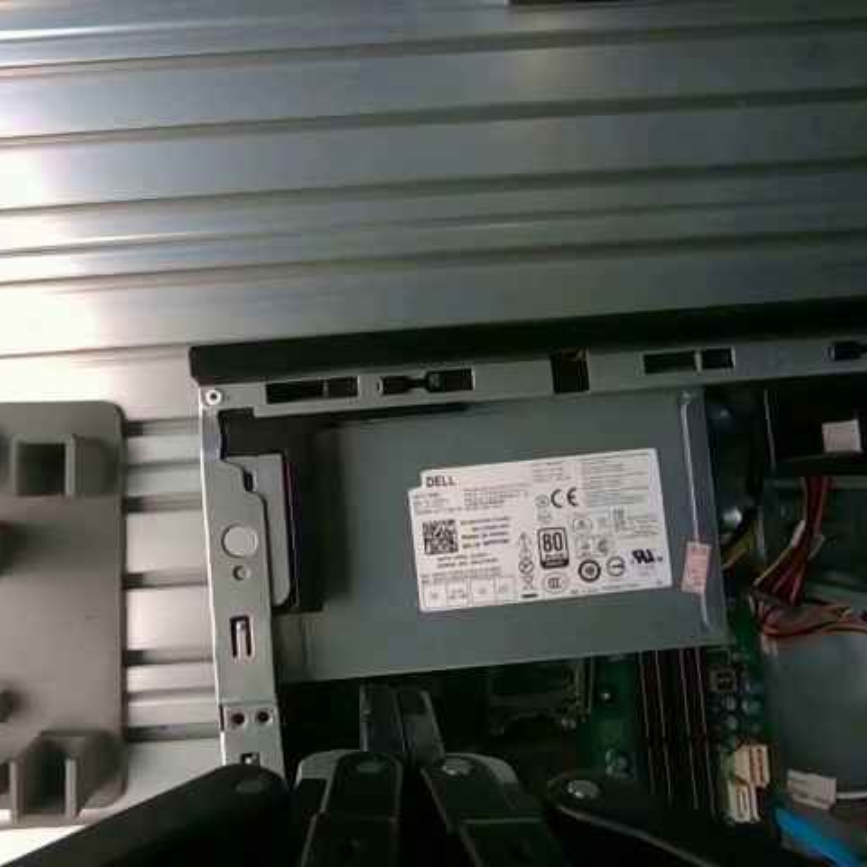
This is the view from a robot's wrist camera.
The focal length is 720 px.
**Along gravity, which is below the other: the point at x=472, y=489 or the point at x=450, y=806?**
The point at x=472, y=489 is lower.

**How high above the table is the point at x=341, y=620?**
It's 15.6 centimetres up.

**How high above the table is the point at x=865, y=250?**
It's 0.0 centimetres up.

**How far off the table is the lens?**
The camera is at 37.3 centimetres.

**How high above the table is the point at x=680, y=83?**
Its height is 0.0 centimetres.

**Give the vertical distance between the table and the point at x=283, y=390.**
It's 16.5 centimetres up.

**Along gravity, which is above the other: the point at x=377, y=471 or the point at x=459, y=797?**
It's the point at x=459, y=797.

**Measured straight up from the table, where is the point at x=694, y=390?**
Its height is 15.5 centimetres.

